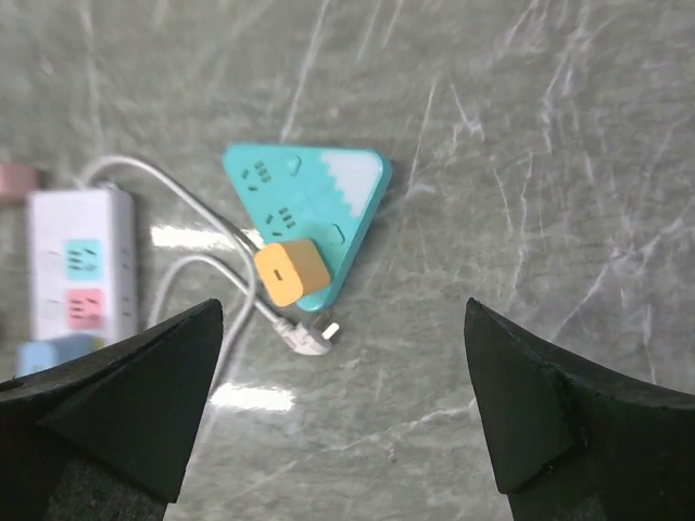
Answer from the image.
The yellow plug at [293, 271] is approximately 4 cm in width.
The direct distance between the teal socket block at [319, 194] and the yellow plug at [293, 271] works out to 7 cm.
